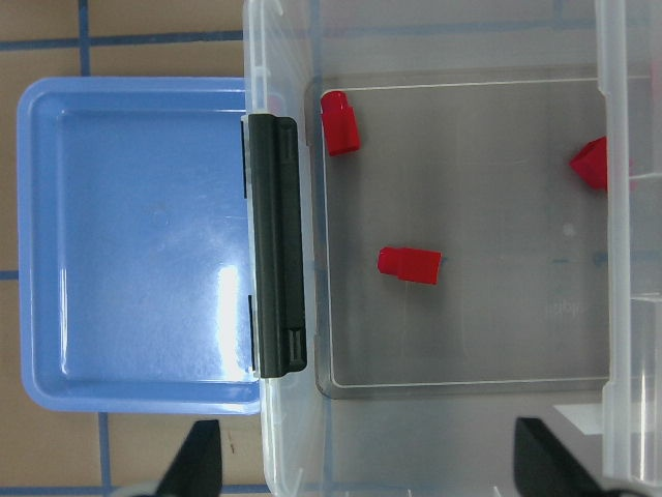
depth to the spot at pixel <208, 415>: 50.6cm
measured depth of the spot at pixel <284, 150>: 32.8cm
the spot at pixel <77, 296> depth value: 50.4cm
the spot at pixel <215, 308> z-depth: 50.2cm
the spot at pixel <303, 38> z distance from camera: 47.1cm
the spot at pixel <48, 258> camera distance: 49.3cm
